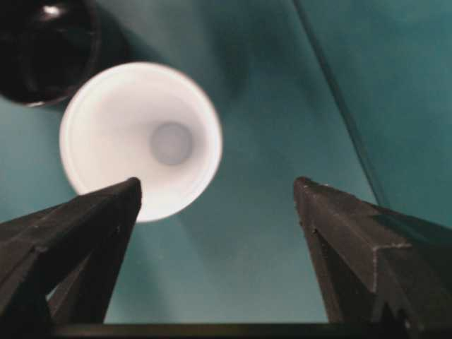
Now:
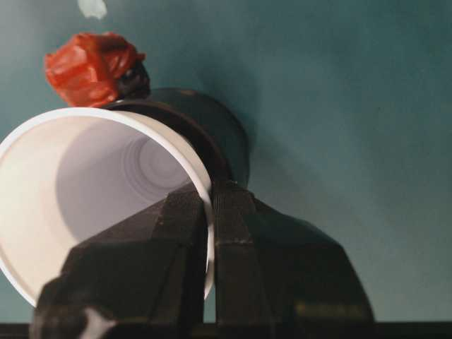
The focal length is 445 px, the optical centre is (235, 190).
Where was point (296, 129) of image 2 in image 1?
[164, 43]
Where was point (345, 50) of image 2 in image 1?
out of view
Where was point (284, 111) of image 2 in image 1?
[156, 30]
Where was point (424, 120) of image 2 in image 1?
[255, 34]
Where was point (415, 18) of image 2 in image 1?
out of view
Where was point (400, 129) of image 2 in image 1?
[239, 41]
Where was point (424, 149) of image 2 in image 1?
[257, 56]
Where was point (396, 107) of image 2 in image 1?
[235, 26]
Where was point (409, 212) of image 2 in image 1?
[251, 106]
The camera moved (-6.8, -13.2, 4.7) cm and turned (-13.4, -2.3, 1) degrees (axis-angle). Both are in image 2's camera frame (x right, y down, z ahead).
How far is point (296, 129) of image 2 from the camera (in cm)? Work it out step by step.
In image 1: (164, 43)
Lens distortion: small
Without the rotation = (164, 43) rotated by (13.4, 2.3, -1) degrees = (171, -82)
Parallax in y = -82 - 129 = -211 px
Pixels from centre = -82 - 190 = -272 px
Depth = (focal length * move down - pixels from centre * move ahead) / parallax = (445 * (-13.2) - (-272) * 4.7) / (-211) = (-5874 - (-1278.4)) / (-211) = -4595.6 / (-211) = 21.8 cm
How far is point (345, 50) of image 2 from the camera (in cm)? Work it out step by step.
In image 1: out of view, so can't triangulate
Depth by eye ≈ 20.3 cm
